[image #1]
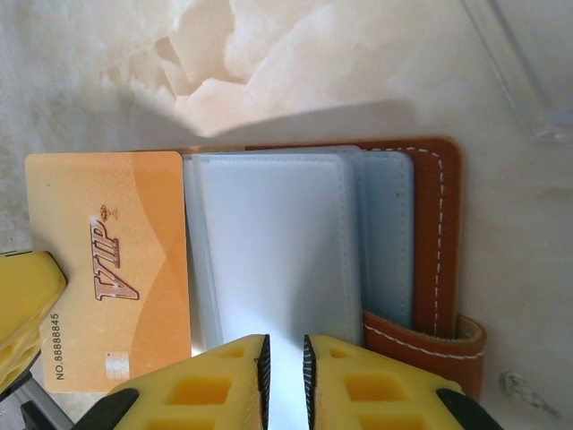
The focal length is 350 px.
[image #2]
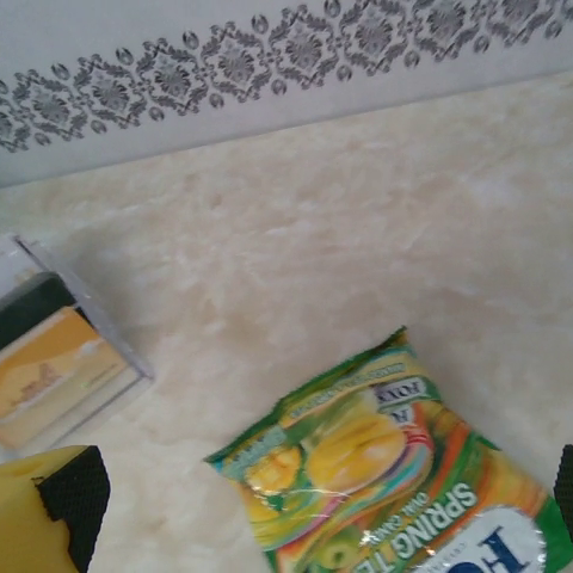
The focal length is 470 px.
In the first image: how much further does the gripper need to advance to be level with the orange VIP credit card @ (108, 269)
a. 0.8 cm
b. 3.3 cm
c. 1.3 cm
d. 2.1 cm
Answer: b
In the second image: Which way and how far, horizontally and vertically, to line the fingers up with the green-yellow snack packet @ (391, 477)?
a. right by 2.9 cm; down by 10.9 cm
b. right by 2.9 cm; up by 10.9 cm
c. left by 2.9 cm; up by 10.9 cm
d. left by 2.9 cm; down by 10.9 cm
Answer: a
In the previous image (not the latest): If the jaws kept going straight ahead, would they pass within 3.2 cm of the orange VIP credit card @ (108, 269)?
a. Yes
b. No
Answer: b
